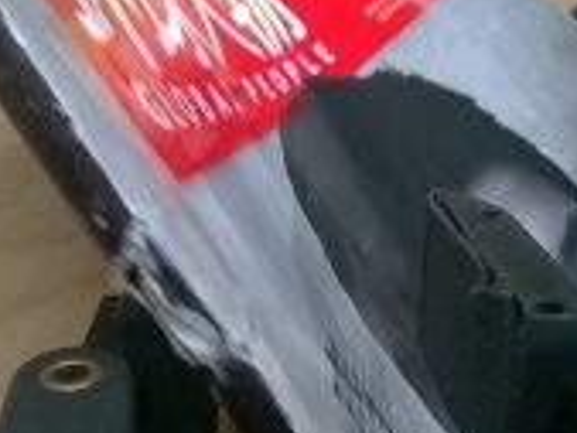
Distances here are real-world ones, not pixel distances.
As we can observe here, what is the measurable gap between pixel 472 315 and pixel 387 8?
0.437ft

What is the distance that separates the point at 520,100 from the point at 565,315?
0.140 m

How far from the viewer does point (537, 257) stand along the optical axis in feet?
0.277

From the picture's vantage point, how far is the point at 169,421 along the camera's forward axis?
0.075m

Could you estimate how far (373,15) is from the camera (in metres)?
0.197

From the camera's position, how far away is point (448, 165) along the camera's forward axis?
17.7 centimetres

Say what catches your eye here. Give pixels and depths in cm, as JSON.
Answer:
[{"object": "cover", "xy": [554, 144], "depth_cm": 19.7}]

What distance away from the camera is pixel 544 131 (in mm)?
199

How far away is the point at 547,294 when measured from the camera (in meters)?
0.076

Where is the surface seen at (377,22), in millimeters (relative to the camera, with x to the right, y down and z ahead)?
(23, -51, 196)

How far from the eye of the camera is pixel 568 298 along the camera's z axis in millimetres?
76

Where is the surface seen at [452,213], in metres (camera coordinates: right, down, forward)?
(0.021, 0.000, 0.096)

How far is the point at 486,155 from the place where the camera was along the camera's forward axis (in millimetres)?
185

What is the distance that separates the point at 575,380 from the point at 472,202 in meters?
0.031
